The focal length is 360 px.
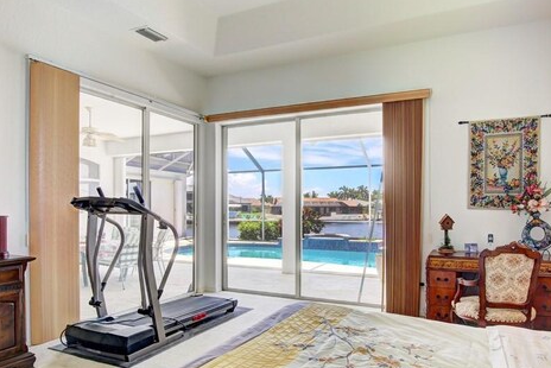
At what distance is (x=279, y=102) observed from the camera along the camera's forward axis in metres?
4.97

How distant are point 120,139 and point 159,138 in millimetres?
593

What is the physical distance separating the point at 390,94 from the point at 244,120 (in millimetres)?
2102

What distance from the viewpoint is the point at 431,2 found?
11.4 feet

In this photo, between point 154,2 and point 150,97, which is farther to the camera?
point 150,97

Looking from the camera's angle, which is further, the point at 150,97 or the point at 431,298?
the point at 150,97

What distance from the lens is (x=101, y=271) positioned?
4.80 metres

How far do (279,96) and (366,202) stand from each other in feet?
6.12

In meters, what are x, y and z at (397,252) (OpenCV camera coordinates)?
(1.43, 0.80, 4.05)

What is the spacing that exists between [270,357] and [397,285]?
115 inches

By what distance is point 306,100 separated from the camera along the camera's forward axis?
15.7 feet

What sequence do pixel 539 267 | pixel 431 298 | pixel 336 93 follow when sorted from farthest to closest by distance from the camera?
pixel 336 93, pixel 431 298, pixel 539 267

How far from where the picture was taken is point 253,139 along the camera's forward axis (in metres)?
5.81

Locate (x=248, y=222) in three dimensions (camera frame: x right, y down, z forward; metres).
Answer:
(-0.41, 0.63, 5.74)

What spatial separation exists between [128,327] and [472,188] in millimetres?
3716

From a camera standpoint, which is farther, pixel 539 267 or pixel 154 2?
pixel 154 2

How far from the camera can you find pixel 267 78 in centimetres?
509

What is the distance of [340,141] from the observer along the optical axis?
5.21 m

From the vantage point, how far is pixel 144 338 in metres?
3.05

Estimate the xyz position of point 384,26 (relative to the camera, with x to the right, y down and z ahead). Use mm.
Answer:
(1146, -1633, 3798)

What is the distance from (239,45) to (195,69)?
0.98 m

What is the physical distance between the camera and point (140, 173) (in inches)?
179

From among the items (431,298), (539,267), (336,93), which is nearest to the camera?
(539,267)
